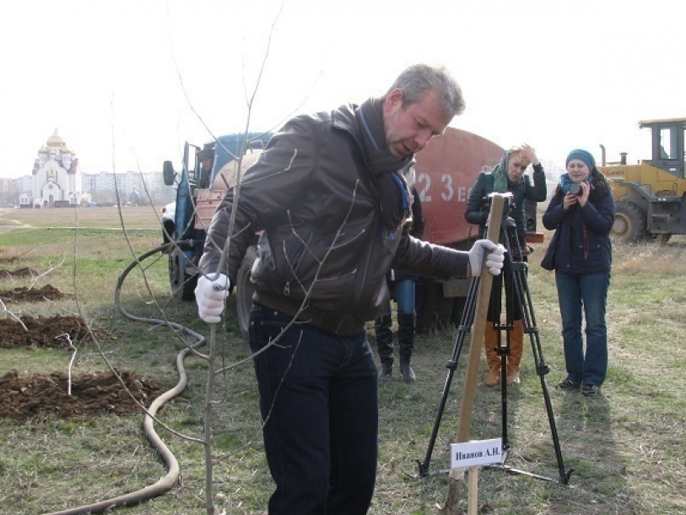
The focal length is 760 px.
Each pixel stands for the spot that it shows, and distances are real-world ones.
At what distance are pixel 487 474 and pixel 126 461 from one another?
79.3 inches

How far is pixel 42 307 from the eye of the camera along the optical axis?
9.83 metres

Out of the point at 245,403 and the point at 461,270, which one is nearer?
the point at 461,270

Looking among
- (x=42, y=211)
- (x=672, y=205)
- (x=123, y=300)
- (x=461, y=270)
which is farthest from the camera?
(x=42, y=211)

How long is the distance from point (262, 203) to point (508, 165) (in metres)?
3.98

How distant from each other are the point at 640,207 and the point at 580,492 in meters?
16.3

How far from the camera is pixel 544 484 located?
13.3 feet

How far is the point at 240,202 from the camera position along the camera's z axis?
2307 mm

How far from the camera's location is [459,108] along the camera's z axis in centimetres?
242

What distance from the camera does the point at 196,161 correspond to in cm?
1033

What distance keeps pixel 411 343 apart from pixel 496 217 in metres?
3.22

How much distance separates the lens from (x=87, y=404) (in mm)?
5204

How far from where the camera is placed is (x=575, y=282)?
19.3 feet

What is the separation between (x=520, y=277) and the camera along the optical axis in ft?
14.0

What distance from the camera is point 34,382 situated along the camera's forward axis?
217 inches

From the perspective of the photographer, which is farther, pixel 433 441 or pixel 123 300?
pixel 123 300

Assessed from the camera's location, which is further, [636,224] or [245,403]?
[636,224]

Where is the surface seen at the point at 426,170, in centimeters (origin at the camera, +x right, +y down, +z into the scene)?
(83, -87, 756)

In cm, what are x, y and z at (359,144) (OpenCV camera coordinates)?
(5, -36, 241)

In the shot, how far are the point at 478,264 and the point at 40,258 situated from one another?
55.1 feet

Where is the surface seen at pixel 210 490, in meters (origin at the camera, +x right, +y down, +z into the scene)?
(-0.38, 0.67, 2.18)

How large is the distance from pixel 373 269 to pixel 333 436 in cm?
58

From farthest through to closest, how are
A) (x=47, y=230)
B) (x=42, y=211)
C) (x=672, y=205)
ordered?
(x=42, y=211), (x=47, y=230), (x=672, y=205)
